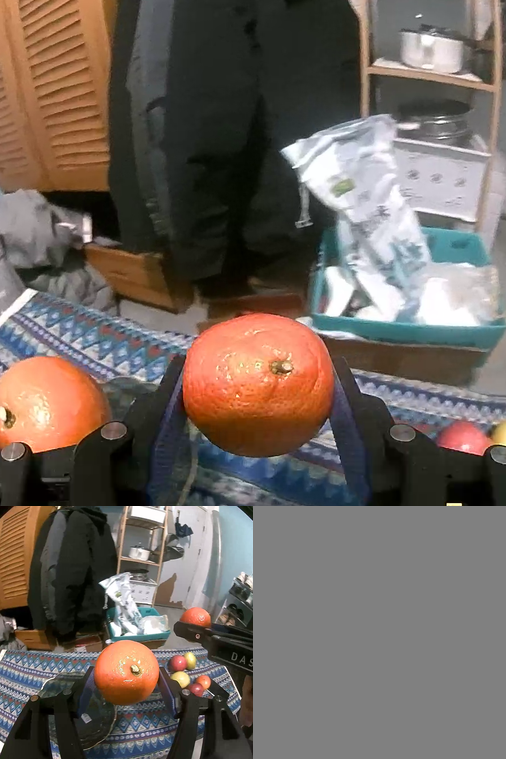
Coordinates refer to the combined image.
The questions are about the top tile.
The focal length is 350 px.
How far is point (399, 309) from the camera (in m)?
0.58
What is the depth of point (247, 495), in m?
0.33
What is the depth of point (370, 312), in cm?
59.4
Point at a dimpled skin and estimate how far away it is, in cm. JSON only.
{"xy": [257, 384], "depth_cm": 8.6}
